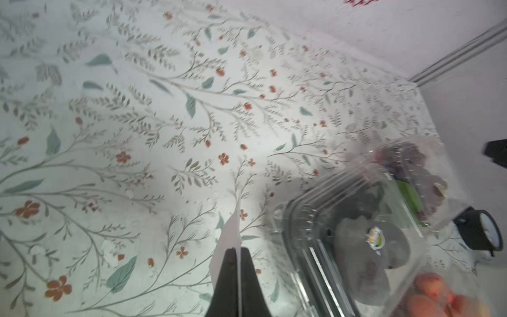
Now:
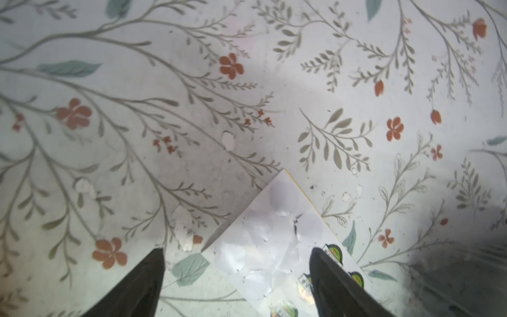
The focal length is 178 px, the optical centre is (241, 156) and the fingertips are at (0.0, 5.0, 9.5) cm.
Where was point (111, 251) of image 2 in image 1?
[59, 286]
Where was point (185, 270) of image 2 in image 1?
[115, 281]
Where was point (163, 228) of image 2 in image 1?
[95, 258]
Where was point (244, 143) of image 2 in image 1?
[139, 192]
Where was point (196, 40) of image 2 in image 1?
[100, 151]
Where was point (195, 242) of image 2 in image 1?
[119, 259]
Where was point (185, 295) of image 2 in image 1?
[119, 299]
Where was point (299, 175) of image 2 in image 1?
[177, 198]
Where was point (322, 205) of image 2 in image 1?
[196, 209]
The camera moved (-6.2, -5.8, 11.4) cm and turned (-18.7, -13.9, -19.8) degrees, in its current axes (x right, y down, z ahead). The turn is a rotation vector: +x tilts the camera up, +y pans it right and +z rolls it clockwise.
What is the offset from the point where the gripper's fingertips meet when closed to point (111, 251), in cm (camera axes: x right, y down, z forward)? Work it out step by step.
Same point in image 1: (59, 286)
Lens distortion: small
Without the rotation = (59, 286) rotated by (18.7, 13.9, 19.8) degrees = (128, 156)
Disparity in y = 156 - 251 = -95 px
Pixels from centre = 156 - 156 = 0 px
Depth = (focal length × move down - pixels from centre × move ahead) / disparity = (178 × (-5.8) - 0 × 11.4) / (-95) = (-1032.4 - 0) / (-95) = -1032.4 / (-95) = 10.9 cm
Right of the camera ≈ -8.0 cm
Down from the camera ≈ 5.5 cm
Offset = (right, down, depth) - fingertips = (-8.0, 5.5, 10.9) - (0.0, 5.0, 9.5) = (-8.0, 0.5, 1.4) cm
Between the fingers? no
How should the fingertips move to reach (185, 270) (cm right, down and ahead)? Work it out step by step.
Same point in image 1: (115, 281)
Lens distortion: small
Without the rotation = (115, 281) rotated by (18.7, 13.9, 19.8) degrees = (163, 169)
Disparity in y = 169 - 270 = -101 px
Pixels from centre = 169 - 156 = 13 px
Depth = (focal length × move down - pixels from centre × move ahead) / disparity = (178 × (-5.8) - 13 × 11.4) / (-101) = (-1032.4 - 148.2) / (-101) = -1180.6 / (-101) = 11.7 cm
Right of the camera ≈ -3.7 cm
Down from the camera ≈ 7.1 cm
Offset = (right, down, depth) - fingertips = (-3.7, 7.1, 11.7) - (0.0, 5.0, 9.5) = (-3.7, 2.1, 2.2) cm
Between the fingers? no
